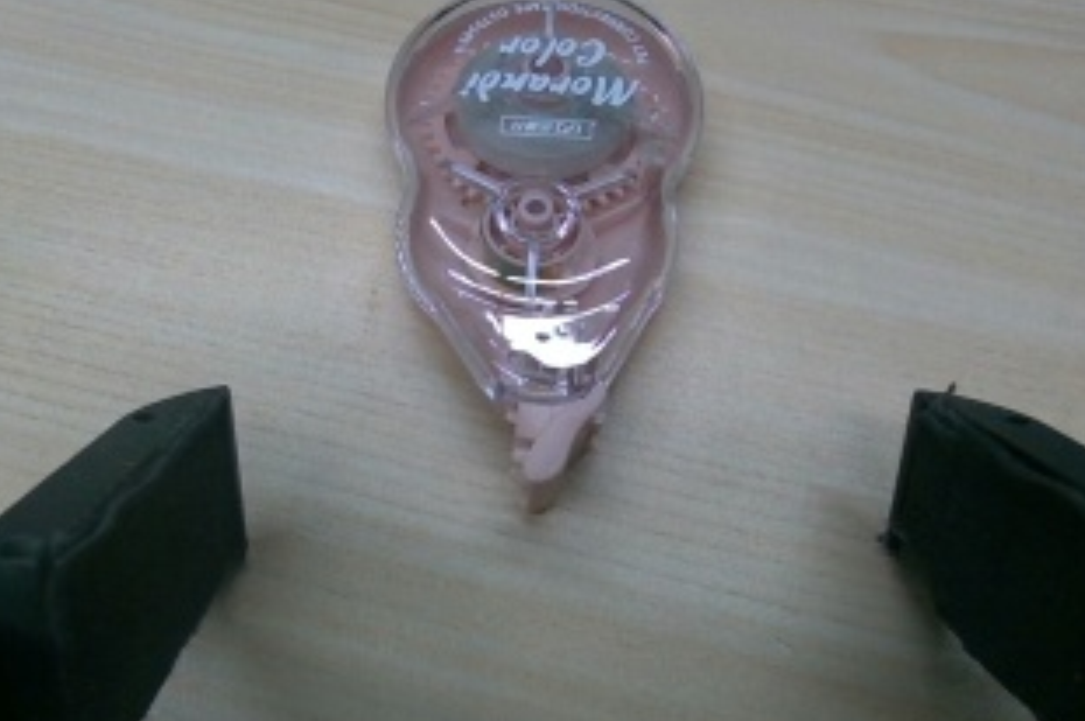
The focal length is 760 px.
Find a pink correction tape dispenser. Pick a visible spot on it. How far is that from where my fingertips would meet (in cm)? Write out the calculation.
Where the fingertips would meet: at (559, 418), depth ~ 11.2 cm
Pink correction tape dispenser: at (544, 85), depth ~ 11.8 cm
Forward = object depth - fingertip depth = 11.8 - 11.2 = 0.6 cm
Right of the fingertips ~ -0.2 cm
Down from the fingertips ~ -5.1 cm
Distance = sqrt(forward**2 + right**2 + down**2) = sqrt(0.6**2 + (-0.2)**2 + (-5.1)**2) = 5.1 cm
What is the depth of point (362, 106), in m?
0.140
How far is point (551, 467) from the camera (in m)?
0.091
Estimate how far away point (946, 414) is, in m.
0.079
